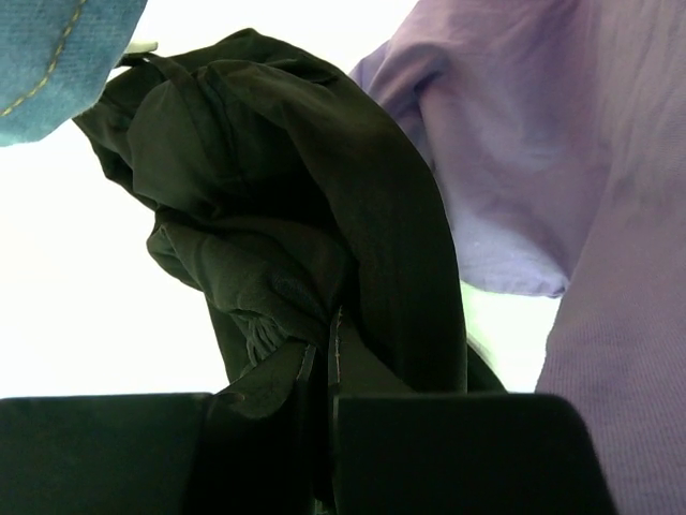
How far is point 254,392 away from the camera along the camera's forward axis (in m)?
0.075

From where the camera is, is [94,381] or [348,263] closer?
[348,263]

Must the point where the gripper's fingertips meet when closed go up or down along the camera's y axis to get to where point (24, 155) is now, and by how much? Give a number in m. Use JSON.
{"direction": "up", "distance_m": 0.141}

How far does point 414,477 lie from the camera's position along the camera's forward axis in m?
0.028

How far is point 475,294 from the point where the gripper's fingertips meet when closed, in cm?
17.5

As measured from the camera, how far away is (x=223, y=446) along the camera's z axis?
0.036m

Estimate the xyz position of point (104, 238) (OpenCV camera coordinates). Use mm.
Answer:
(-245, -23, 420)

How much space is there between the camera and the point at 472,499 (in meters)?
0.027

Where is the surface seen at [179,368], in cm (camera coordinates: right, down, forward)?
(-15.1, 9.7, 37.9)

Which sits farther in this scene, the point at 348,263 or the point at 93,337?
the point at 93,337

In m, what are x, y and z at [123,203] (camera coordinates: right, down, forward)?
(-0.222, -0.059, 0.415)

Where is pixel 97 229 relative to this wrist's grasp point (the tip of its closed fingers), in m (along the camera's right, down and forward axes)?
(-0.250, -0.053, 0.275)

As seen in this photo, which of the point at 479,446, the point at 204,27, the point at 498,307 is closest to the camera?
the point at 479,446

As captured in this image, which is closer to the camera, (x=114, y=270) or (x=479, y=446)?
(x=479, y=446)

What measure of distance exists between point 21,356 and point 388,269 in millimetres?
495

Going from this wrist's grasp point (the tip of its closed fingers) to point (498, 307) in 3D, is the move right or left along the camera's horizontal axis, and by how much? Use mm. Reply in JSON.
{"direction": "right", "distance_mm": 112}

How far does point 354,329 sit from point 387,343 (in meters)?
0.022

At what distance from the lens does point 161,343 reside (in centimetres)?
38.7

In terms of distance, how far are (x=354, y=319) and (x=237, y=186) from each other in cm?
7.7

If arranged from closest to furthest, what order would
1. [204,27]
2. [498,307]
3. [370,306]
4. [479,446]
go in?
[479,446], [370,306], [498,307], [204,27]

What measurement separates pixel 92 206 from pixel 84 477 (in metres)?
0.474

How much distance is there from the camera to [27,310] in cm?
45.2

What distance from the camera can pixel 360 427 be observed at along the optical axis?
30 mm

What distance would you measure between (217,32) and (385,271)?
1.178 ft

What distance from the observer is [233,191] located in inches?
6.73

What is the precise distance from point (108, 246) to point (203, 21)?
0.782ft

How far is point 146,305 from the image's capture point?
15.61 inches
